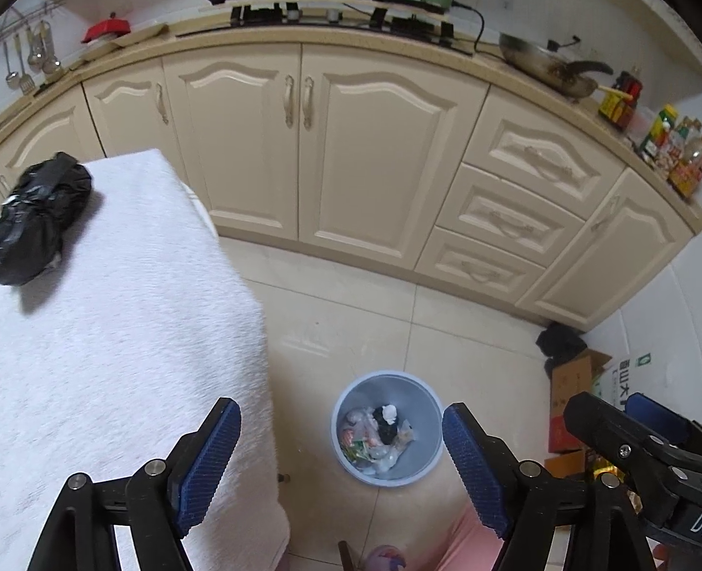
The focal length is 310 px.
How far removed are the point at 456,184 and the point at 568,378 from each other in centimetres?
73.9

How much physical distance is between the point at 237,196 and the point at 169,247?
80.8cm

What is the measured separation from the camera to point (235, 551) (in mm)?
110

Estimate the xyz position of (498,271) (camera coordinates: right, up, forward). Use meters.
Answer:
(0.465, 0.055, 0.902)

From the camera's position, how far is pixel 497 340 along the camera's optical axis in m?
1.003

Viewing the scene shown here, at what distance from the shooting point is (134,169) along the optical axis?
23.9cm

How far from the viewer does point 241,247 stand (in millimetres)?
1081

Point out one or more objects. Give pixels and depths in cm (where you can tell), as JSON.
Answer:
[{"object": "white-towelled table", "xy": [117, 349], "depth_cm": 14.6}, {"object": "crumpled black plastic bag", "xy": [37, 220]}, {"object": "light blue trash bin", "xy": [420, 394], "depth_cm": 63.3}]

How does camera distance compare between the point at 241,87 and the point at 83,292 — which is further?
the point at 241,87

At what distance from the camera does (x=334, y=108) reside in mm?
627

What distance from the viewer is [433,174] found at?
2.327 feet

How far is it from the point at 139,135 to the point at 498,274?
1242mm

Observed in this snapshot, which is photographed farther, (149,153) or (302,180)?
(302,180)

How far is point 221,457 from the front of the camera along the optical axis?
0.274 feet

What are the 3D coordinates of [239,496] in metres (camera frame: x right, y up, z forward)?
(-0.055, -0.103, 0.119)

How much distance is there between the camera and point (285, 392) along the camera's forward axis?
0.807 metres

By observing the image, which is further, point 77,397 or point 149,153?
point 149,153

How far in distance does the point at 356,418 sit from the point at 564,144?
2.748ft
